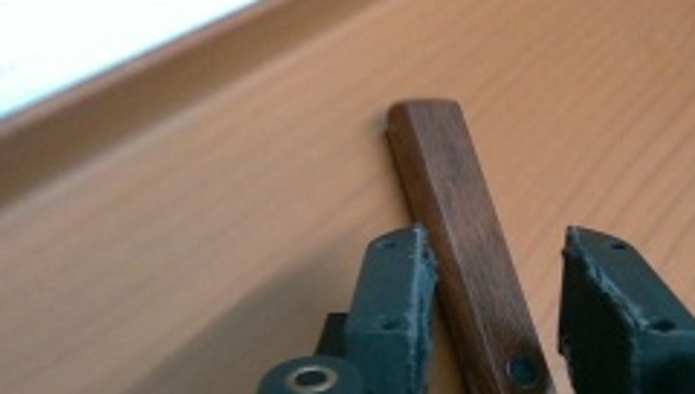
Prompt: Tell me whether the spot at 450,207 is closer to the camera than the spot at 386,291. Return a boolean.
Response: false

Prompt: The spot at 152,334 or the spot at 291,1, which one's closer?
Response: the spot at 152,334

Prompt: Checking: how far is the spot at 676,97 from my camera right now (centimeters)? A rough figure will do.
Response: It's about 19 cm away.

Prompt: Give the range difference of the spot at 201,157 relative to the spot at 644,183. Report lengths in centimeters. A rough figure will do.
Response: Depth difference is -4 cm.

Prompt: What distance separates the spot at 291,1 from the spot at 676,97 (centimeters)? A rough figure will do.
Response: Around 12 cm, point to point.

